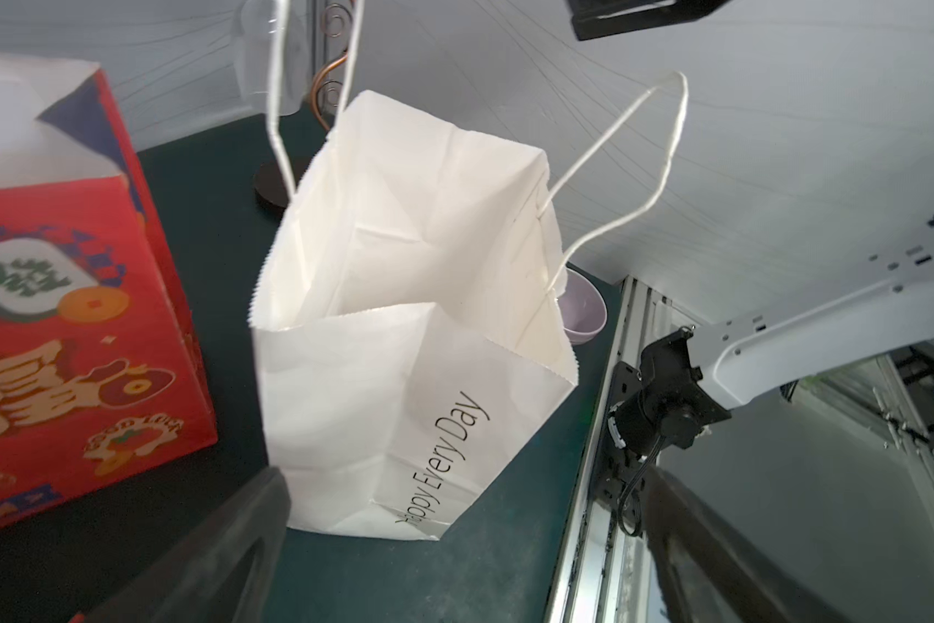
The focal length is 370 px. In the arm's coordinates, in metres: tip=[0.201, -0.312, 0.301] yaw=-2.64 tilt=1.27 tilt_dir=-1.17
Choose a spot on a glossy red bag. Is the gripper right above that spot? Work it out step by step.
Glossy red bag: at (56, 328)
Spot straight below the gripper: (359, 617)
Offset right in the image ≈ -0.186 m
Offset up in the image ≈ 0.087 m
Image right, in the arm's axes = (cos(yaw), sin(yaw)) = (cos(-2.64), sin(-2.64)) = (-0.877, -0.481)
Image up, in the arm's axes = (-sin(yaw), cos(yaw)) = (0.481, -0.877)
Move = offset right × image right + offset up × image up = -0.186 × (-0.877, -0.481) + 0.087 × (0.481, -0.877) = (0.205, 0.013) m
Target = tip + move = (0.201, -0.312) + (0.205, 0.013) = (0.406, -0.299) m
Distance to move = √(0.205² + 0.013²) = 0.205 m
Lined up (within 0.02 m)? 0.205 ≥ 0.02, so no
